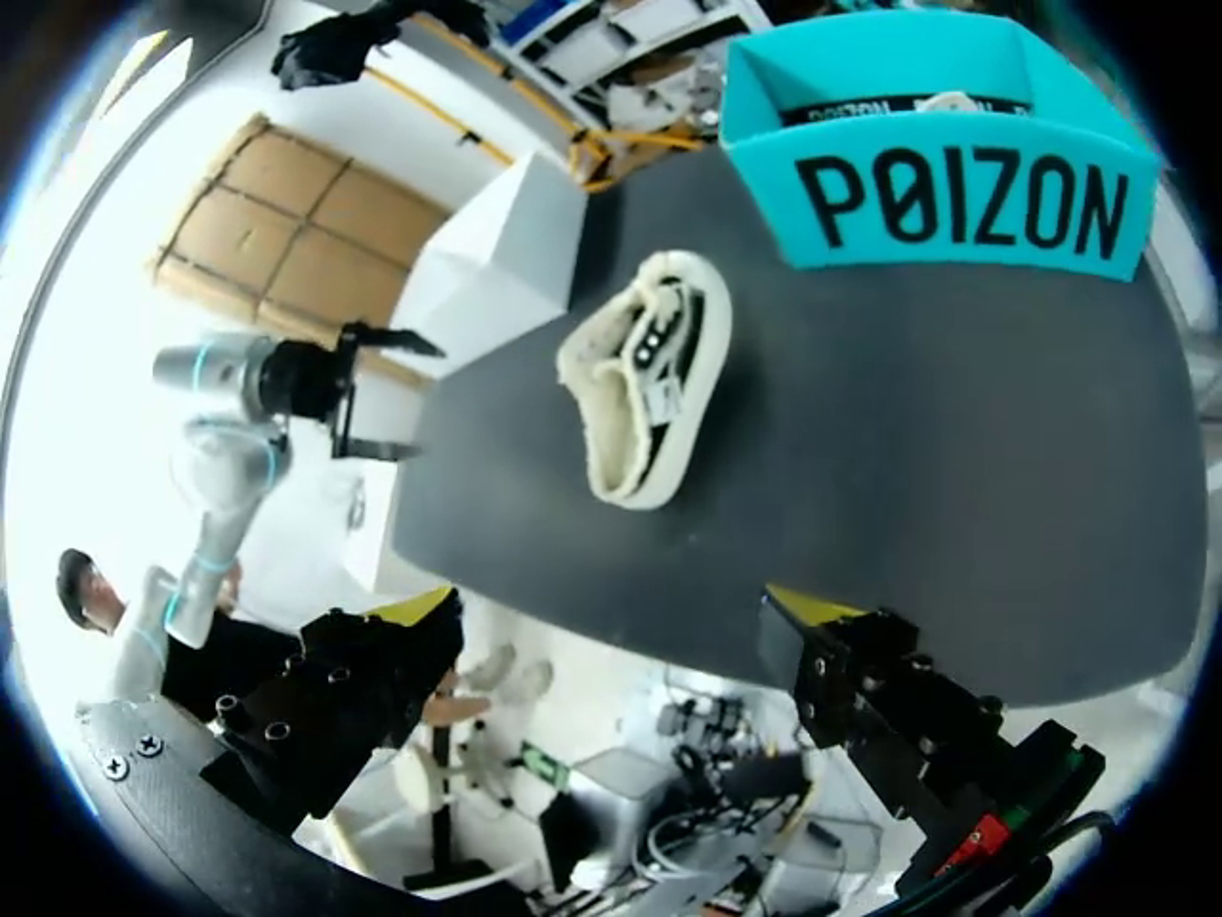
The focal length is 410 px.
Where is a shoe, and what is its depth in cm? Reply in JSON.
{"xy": [640, 373], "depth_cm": 31.0}
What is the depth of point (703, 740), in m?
0.79
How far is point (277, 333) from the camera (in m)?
1.07
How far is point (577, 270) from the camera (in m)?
0.57
